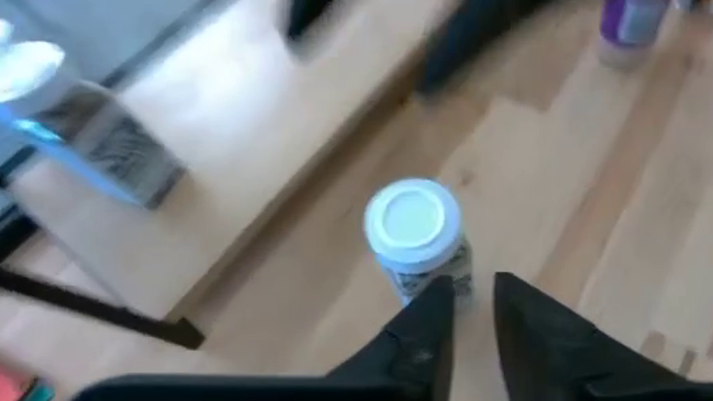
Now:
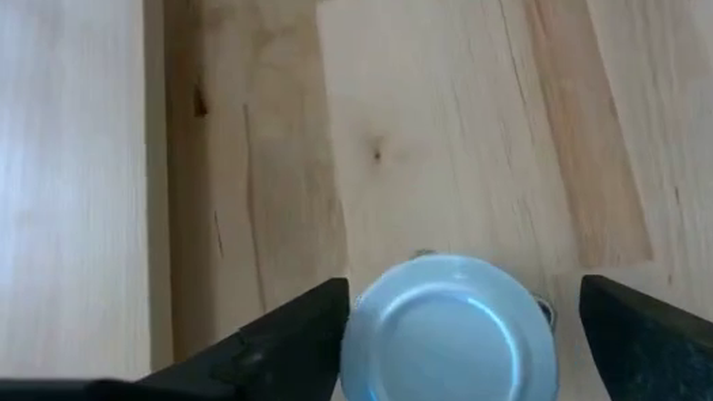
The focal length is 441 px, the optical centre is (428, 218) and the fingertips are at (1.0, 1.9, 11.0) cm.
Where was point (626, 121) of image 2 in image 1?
[604, 264]
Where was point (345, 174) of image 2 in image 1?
[441, 178]
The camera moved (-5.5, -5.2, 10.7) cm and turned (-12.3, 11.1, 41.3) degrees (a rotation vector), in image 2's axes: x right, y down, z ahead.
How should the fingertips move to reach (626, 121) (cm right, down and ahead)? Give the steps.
Match in image 1: (604, 264)
Lens distortion: small
With the camera's turn undone = (604, 264) rotated by (12.3, -11.1, -41.3) degrees = (476, 81)
Disparity in x = 476 - 626 = -150 px
Pixels from centre = 476 - 428 = 48 px
Depth = (focal length × move right - pixels from centre × move ahead) / disparity = (441 × (-5.5) - 48 × 10.7) / (-150) = (-2425.5 - 513.6) / (-150) = -2939.1 / (-150) = 19.6 cm
Right of the camera = (x - centre x) × depth / focal length = (626 - 428) × 19.6 / 441 = 8.8 cm
Down from the camera = (y - centre y) × depth / focal length = (121 - 218) × 19.6 / 441 = -4.3 cm
Offset = (right, down, depth) - fingertips = (8.8, -4.3, 19.6) - (1.0, 1.9, 11.0) = (7.8, -6.2, 8.6) cm
Between the fingers? no
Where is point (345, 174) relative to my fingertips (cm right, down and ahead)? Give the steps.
Match in image 1: (441, 178)
Lens distortion: small
With the camera's turn undone = (441, 178) rotated by (12.3, -11.1, -41.3) degrees = (295, 118)
Disparity in y = 118 - 174 = -56 px
Pixels from centre = 118 - 218 = -100 px
Depth = (focal length × move down - pixels from centre × move ahead) / disparity = (441 × (-5.2) - (-100) × 10.7) / (-56) = (-2293.2 - (-1070)) / (-56) = -1223.2 / (-56) = 21.8 cm
Right of the camera = (x - centre x) × depth / focal length = (345 - 428) × 21.8 / 441 = -4.1 cm
Down from the camera = (y - centre y) × depth / focal length = (174 - 218) × 21.8 / 441 = -2.2 cm
Offset = (right, down, depth) - fingertips = (-4.1, -2.2, 21.8) - (1.0, 1.9, 11.0) = (-5.1, -4.1, 10.8) cm
Between the fingers? no
